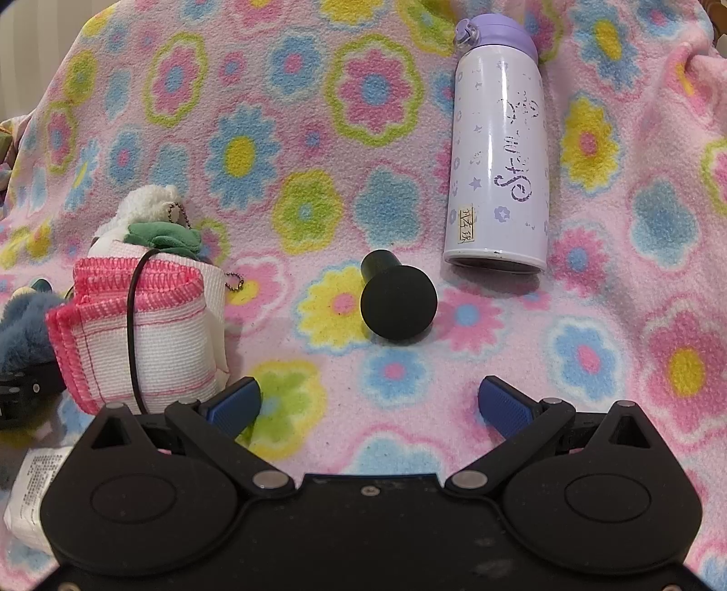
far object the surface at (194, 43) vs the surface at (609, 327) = the surface at (194, 43)
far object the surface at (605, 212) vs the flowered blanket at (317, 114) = the flowered blanket at (317, 114)
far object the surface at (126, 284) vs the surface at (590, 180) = the surface at (590, 180)
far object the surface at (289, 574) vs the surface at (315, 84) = the surface at (315, 84)
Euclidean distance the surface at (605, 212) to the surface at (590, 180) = 2.7cm
